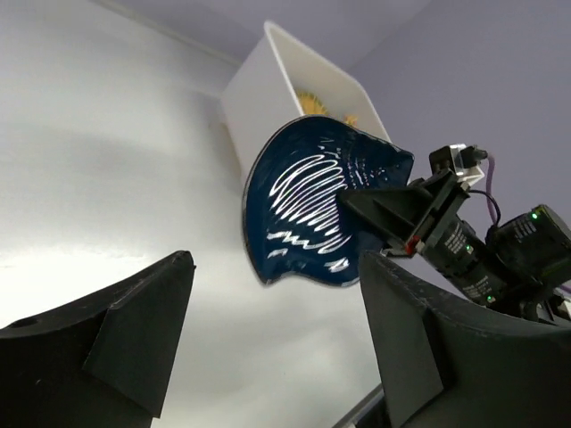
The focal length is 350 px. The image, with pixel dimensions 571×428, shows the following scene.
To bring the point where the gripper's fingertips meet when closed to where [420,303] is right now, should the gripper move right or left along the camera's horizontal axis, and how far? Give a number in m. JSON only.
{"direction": "right", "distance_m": 0.039}

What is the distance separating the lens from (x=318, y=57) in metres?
0.643

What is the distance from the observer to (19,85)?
37.7 centimetres

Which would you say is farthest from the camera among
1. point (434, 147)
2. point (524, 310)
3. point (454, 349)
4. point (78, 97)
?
point (434, 147)

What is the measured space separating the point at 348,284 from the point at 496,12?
742mm

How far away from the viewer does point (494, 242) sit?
35.1 centimetres

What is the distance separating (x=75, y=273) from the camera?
33.3cm

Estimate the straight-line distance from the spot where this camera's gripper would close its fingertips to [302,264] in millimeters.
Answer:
153

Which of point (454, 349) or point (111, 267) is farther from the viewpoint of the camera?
point (111, 267)

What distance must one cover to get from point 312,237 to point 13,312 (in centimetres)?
25.7

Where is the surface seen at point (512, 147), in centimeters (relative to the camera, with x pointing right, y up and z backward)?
(46.2, 14.7, -71.1)

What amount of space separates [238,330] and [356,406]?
0.247m

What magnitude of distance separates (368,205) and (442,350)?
28.0cm

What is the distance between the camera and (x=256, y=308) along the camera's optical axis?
1.577 feet

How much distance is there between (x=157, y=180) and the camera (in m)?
0.456

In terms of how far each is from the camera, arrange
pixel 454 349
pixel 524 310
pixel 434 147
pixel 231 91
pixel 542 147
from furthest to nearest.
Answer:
pixel 434 147, pixel 542 147, pixel 231 91, pixel 524 310, pixel 454 349

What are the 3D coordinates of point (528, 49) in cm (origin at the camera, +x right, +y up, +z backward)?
(48.1, 33.9, -69.0)

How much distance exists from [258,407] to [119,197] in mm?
297

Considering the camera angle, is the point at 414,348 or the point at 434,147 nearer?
the point at 414,348

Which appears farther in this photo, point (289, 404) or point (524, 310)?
point (289, 404)

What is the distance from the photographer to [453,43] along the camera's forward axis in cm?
77.9

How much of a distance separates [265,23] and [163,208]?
0.322 m

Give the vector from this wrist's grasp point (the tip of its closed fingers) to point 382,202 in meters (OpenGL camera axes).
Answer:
(0.100, 0.032, -0.198)

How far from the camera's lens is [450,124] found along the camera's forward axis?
78.7 centimetres

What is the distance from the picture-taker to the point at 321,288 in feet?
2.009

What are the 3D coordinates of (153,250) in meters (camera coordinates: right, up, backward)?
(-0.157, -0.036, -0.407)

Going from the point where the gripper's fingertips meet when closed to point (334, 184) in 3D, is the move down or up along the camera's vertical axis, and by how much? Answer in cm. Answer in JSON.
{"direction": "up", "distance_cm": 4.9}
